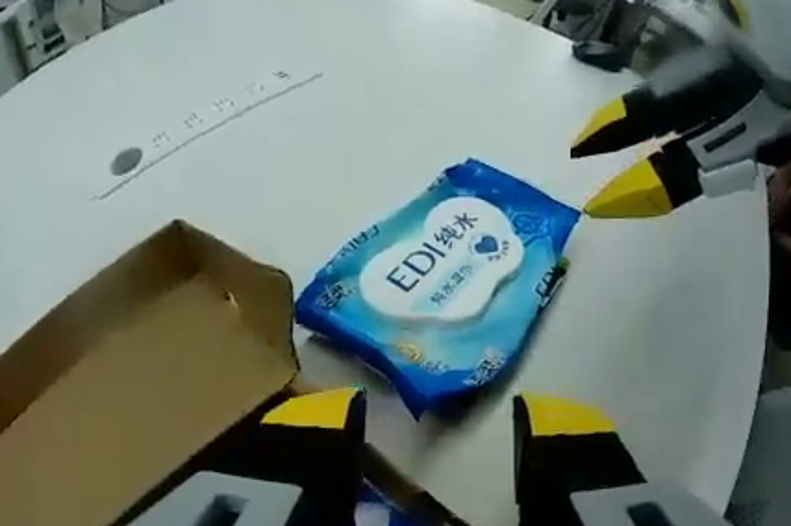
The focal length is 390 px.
(1) Getting the flush socket strip to the blue wipes pack means moving it which way on screen, right or left?
Solution: right
(2) Is the blue wipes pack too wide to fit between gripper fingers that open to 0.08 m?
Solution: Yes
(3) does moving the blue wipes pack to the flush socket strip mean bringing it closer to the camera or farther from the camera?
Solution: farther
(4) In the image, should the blue wipes pack move up or down to reach the flush socket strip?
Solution: up
